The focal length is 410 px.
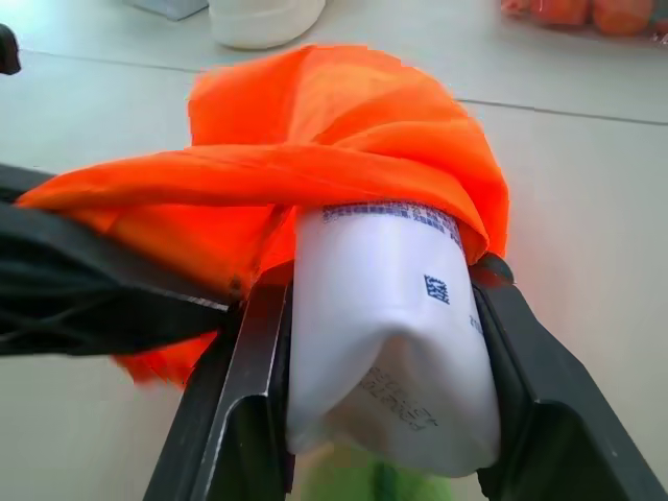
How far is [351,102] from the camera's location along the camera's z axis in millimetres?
94

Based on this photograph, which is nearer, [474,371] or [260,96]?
[474,371]

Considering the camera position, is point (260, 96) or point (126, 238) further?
point (260, 96)

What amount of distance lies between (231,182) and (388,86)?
2.27 inches

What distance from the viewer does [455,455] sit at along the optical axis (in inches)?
2.45

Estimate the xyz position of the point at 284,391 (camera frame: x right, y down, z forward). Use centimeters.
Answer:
(-0.7, 2.1, 6.0)

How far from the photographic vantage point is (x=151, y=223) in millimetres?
82

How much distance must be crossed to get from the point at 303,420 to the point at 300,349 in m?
0.01

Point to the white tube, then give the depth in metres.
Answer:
(386,334), 0.055 metres

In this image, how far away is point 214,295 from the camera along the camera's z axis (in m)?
0.08

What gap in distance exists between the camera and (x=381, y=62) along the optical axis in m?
0.12

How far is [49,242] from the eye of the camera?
0.221ft

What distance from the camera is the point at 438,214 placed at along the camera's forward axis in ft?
0.23

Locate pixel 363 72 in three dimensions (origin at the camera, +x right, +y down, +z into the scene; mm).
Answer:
(9, -47, 110)

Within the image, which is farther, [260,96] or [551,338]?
[260,96]

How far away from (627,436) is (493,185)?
0.05 metres

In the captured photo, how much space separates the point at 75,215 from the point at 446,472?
0.08 m

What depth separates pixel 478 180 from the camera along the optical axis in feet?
0.28
